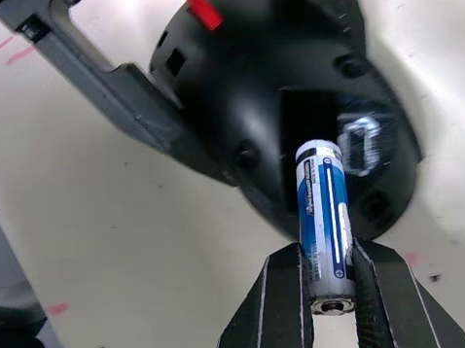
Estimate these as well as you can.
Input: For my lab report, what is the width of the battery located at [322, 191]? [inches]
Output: 0.5 in
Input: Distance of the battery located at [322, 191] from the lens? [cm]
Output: 9.9 cm
